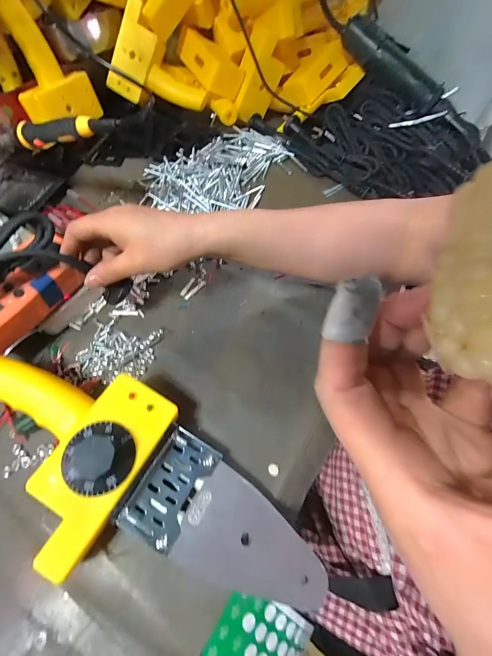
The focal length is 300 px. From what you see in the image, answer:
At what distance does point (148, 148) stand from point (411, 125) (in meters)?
0.425

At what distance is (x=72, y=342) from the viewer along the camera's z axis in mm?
313

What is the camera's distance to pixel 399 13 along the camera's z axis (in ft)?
1.745

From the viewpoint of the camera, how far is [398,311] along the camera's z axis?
11.6cm

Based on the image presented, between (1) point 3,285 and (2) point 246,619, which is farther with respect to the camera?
(1) point 3,285

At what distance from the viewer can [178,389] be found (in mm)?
297

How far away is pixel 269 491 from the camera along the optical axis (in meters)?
0.260

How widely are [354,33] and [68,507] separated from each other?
68.5cm

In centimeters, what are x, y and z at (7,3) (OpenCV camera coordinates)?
(-29.1, -39.4, 34.1)

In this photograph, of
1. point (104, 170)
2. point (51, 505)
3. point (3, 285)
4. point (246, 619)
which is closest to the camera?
point (51, 505)

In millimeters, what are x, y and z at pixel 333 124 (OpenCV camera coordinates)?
(146, -345, 497)

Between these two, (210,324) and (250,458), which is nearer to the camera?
(250,458)

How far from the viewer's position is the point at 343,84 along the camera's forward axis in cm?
49.3

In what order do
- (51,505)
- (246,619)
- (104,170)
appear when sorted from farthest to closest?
(104,170)
(246,619)
(51,505)

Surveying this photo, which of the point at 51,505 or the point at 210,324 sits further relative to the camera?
the point at 210,324

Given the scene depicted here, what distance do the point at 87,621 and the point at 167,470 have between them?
4.08 inches

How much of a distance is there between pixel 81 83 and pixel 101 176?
0.465 ft

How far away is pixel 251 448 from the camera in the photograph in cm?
27.5

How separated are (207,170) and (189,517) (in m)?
0.448

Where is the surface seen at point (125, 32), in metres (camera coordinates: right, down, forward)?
(-0.187, -0.455, 0.439)

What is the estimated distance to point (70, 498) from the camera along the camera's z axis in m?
0.207

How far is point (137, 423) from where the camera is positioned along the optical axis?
23.7 cm

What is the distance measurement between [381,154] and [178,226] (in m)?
0.393
